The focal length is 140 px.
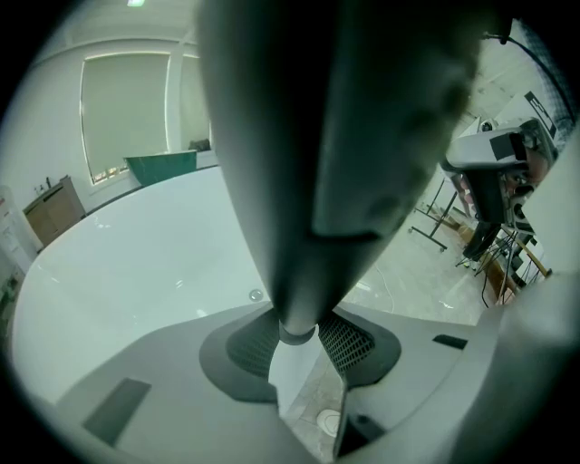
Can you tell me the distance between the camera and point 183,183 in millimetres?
473

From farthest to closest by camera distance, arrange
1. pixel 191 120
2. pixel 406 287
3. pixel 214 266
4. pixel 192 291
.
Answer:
1. pixel 191 120
2. pixel 406 287
3. pixel 214 266
4. pixel 192 291

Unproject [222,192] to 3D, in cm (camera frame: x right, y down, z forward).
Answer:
(-36.5, -20.1, 65.4)

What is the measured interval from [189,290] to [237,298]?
23.5 centimetres

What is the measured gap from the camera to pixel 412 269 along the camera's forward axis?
3.196 ft

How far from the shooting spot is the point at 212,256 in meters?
0.69

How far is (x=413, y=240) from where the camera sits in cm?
133.6

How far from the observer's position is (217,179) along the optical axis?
2.005 ft

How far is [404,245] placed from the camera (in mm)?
1263

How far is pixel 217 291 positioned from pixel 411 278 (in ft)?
4.55

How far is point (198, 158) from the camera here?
2361 mm

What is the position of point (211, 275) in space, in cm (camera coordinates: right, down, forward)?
(-41.5, 22.6, 62.6)

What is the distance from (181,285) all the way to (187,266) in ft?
0.31

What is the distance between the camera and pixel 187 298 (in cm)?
48.2

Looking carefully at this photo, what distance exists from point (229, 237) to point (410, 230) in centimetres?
202.5

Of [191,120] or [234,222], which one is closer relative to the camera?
[234,222]

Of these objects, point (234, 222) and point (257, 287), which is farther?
point (234, 222)
